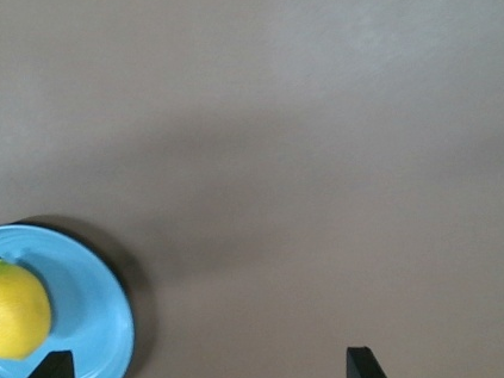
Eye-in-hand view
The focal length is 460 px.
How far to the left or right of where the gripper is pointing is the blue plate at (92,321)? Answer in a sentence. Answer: Centering the tool tip on the blue plate at (92,321) calls for a sideways translation of 5.2 inches to the left.
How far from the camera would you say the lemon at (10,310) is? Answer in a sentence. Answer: The depth of the lemon at (10,310) is 15.6 inches.
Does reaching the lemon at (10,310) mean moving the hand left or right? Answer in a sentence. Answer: Compared with the jaws, the lemon at (10,310) is off to the left.
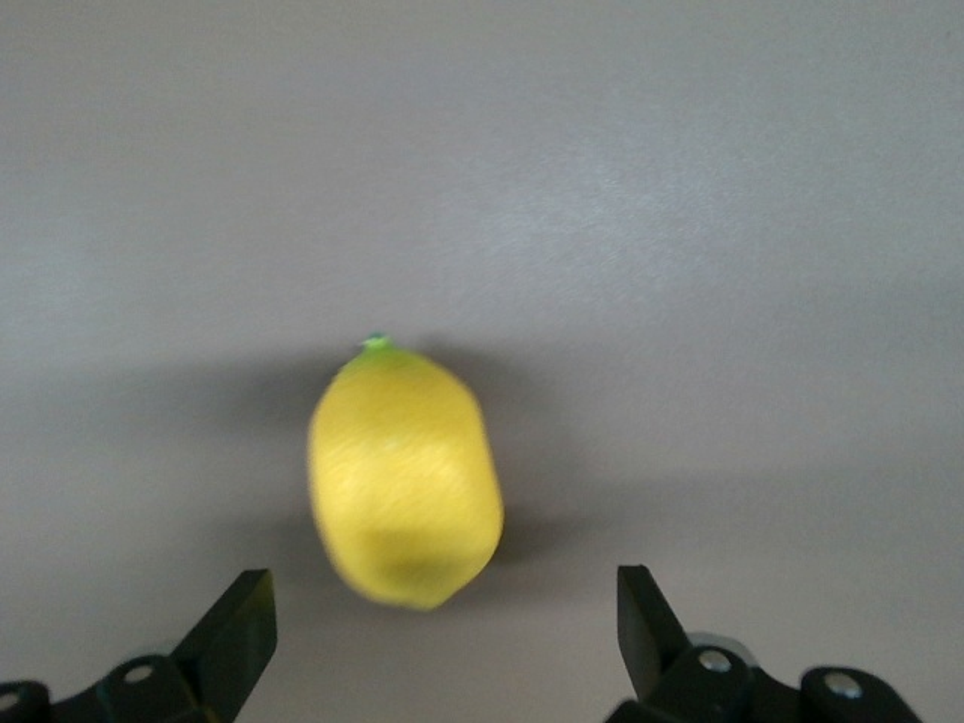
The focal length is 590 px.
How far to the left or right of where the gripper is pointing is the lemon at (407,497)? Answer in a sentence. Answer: Centering the tool tip on the lemon at (407,497) calls for a sideways translation of 0.5 inches to the left.
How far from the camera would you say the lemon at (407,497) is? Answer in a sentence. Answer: The depth of the lemon at (407,497) is 7.0 inches.
